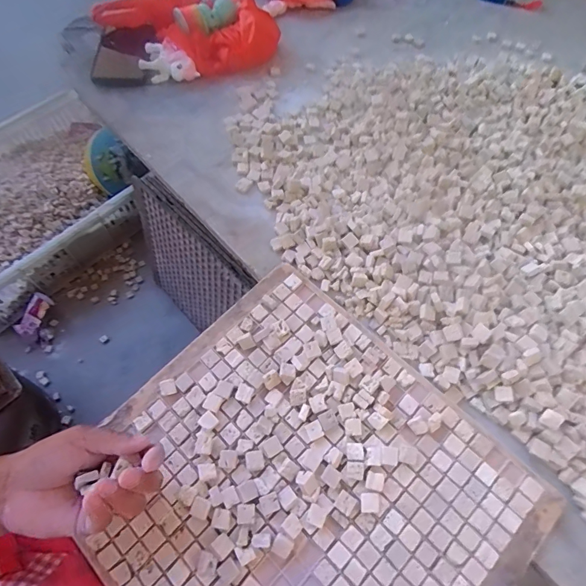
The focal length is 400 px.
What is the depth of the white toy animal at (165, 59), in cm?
60.7
